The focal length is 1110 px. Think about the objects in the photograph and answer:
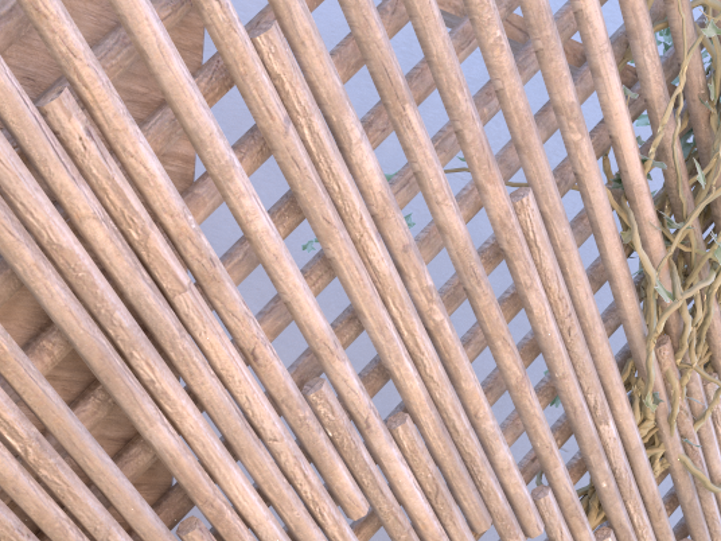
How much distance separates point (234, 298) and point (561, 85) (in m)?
0.55

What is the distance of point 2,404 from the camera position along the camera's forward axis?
3.98 ft

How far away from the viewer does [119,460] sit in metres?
1.37

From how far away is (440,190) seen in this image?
1.55 meters

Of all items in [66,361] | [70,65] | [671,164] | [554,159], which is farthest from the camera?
[554,159]

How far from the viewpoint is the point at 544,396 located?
1.79m

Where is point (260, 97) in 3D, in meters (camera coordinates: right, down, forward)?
(-0.10, -0.16, 1.39)

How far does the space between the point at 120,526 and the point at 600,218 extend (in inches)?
32.6

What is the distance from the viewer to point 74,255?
1258 millimetres

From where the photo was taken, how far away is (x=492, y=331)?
163 cm

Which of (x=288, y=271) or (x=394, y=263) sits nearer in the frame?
(x=288, y=271)

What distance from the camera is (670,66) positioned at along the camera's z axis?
187 cm

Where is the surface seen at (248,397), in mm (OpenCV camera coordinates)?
(-135, 138, 1395)

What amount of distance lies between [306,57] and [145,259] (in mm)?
282

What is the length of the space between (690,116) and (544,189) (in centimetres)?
33

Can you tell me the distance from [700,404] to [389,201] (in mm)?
744

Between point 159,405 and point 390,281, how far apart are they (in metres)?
0.34

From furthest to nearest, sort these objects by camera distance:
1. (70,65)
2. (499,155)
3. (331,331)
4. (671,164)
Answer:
(671,164)
(499,155)
(331,331)
(70,65)

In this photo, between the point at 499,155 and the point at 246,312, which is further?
the point at 499,155

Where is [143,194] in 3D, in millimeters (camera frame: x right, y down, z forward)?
(-223, -67, 1324)

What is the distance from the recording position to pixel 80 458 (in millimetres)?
1272

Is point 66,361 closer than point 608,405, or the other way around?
point 66,361

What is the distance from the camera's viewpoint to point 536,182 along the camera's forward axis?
166cm
